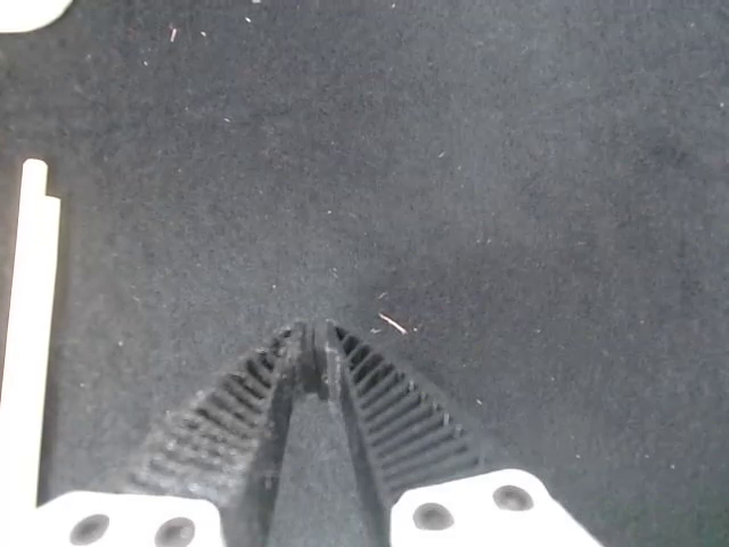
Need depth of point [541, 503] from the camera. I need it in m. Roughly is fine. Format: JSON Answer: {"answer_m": 0.08}
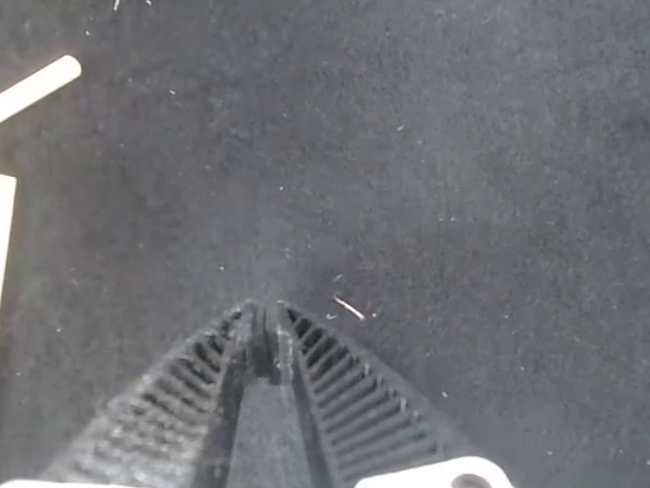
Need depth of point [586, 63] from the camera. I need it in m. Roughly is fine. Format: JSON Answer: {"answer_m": 0.15}
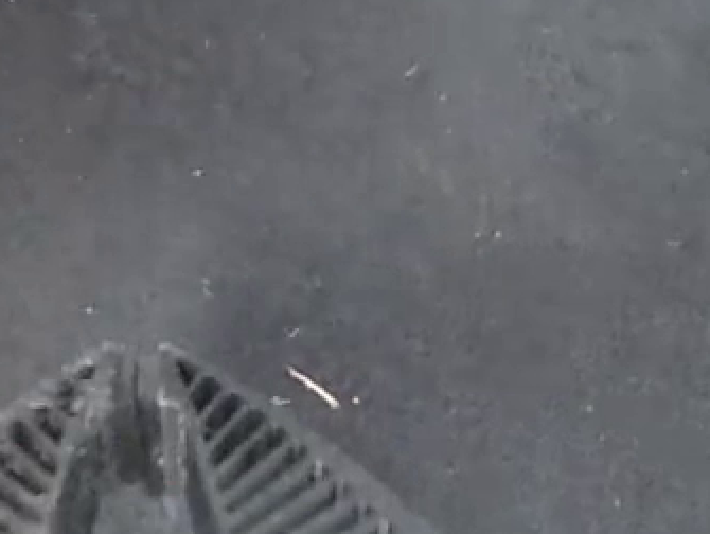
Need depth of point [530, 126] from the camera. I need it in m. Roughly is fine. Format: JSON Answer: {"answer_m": 0.15}
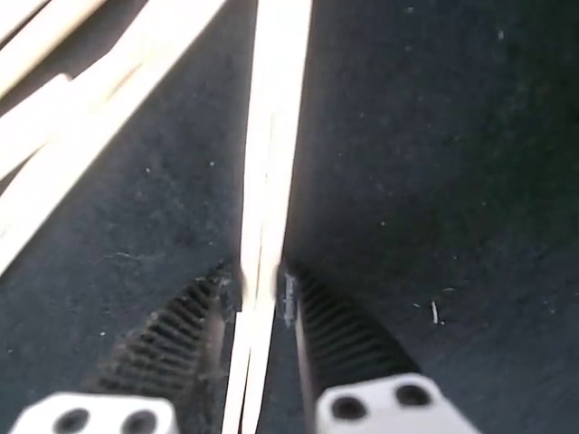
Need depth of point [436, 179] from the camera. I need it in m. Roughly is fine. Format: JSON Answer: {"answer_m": 0.10}
